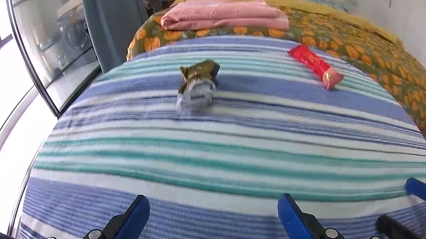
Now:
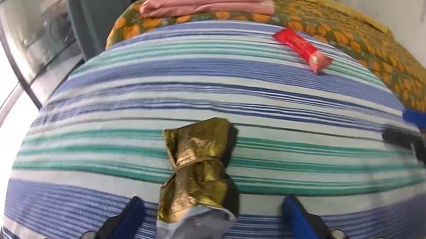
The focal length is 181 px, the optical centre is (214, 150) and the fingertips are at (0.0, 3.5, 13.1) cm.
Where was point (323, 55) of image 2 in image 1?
[335, 72]
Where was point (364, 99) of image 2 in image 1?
[374, 113]
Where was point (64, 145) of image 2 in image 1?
[92, 149]
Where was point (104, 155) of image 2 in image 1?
[134, 161]
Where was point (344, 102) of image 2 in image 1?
[354, 116]
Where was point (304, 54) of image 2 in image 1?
[317, 70]
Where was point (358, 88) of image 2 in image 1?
[368, 103]
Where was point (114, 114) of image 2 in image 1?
[143, 123]
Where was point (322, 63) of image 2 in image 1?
[335, 79]
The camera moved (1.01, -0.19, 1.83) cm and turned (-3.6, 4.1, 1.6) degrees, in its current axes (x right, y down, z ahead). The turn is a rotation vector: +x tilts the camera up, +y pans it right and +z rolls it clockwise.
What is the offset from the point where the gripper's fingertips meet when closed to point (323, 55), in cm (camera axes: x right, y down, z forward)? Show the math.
Match in image 1: (335, 72)
Lens distortion: too large to triangulate
Depth by eye ≈ 19.3 cm
Right of the camera ≈ 15.4 cm
Down from the camera ≈ -13.4 cm
Offset = (right, down, depth) − fingertips = (15.4, -13.4, 19.3) − (0.0, 3.5, 13.1) = (15.4, -16.9, 6.2) cm
Between the fingers? no
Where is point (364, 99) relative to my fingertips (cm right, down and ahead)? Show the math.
Match in image 1: (374, 113)
Lens distortion: too large to triangulate
Depth by eye ≈ 18.6 cm
Right of the camera ≈ 22.1 cm
Down from the camera ≈ -7.6 cm
Offset = (right, down, depth) − fingertips = (22.1, -7.6, 18.6) − (0.0, 3.5, 13.1) = (22.1, -11.1, 5.5) cm
Between the fingers? no
